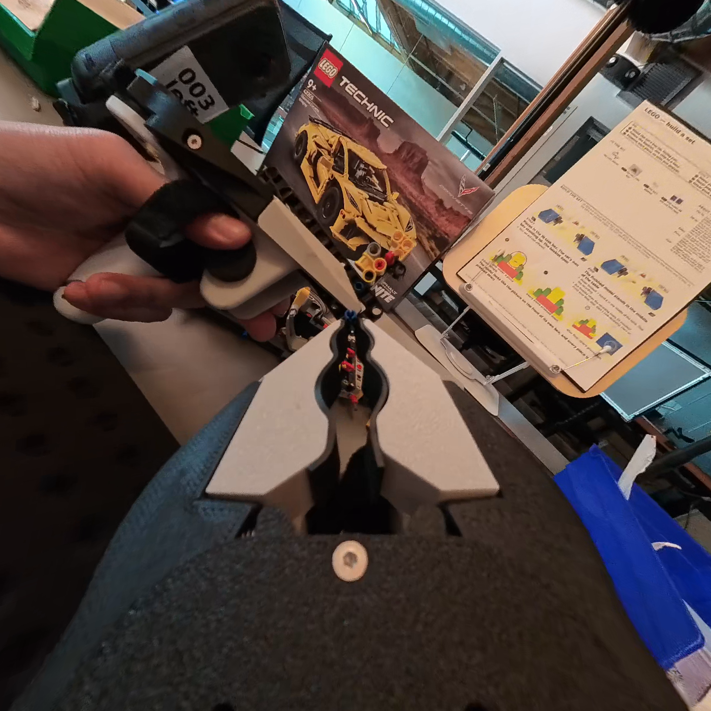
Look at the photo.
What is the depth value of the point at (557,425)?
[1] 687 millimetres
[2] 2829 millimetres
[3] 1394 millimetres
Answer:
[3] 1394 millimetres
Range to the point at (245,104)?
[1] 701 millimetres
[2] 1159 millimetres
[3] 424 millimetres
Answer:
[2] 1159 millimetres
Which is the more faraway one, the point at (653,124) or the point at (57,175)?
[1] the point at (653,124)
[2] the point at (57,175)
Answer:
[1] the point at (653,124)
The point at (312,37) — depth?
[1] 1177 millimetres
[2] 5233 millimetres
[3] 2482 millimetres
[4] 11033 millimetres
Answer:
[1] 1177 millimetres
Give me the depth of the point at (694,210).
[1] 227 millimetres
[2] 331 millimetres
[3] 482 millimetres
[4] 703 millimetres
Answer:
[3] 482 millimetres
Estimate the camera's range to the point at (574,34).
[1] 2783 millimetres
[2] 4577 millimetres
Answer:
[1] 2783 millimetres
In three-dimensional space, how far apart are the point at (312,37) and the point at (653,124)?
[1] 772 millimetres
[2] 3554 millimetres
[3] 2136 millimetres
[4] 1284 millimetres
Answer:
[4] 1284 millimetres
